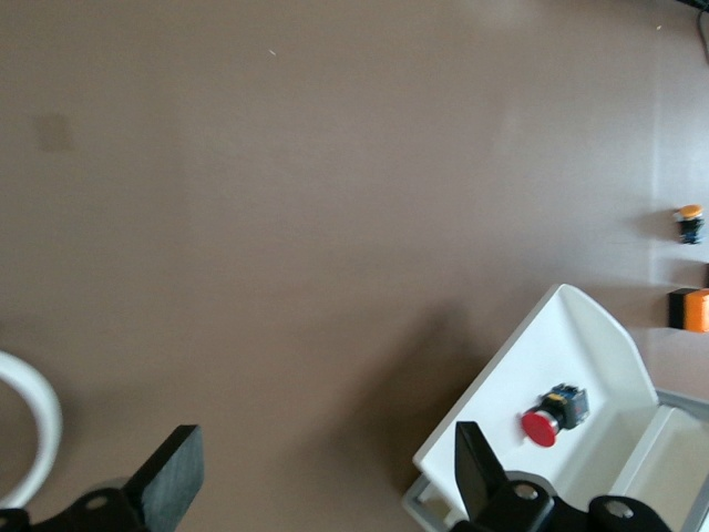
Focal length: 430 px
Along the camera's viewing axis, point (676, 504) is 44.0 centimetres out.
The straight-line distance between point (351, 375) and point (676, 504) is 36.4 centimetres.
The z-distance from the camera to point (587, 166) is 71.4 centimetres.
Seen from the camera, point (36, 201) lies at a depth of 35.9 centimetres.
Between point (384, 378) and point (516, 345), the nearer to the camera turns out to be point (516, 345).
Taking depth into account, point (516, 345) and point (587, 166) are 43.9 centimetres apart.
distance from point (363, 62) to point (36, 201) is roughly 36.1 centimetres
